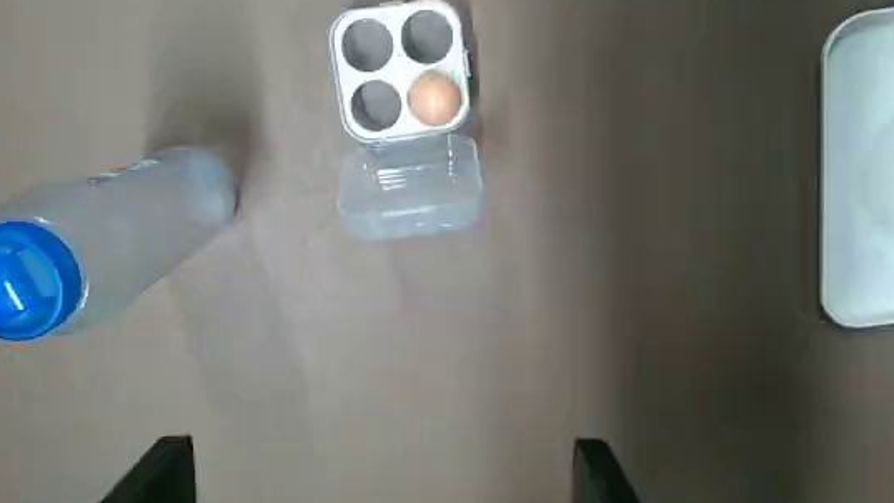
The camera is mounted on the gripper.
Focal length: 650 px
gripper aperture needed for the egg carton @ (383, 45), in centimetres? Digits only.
10.5
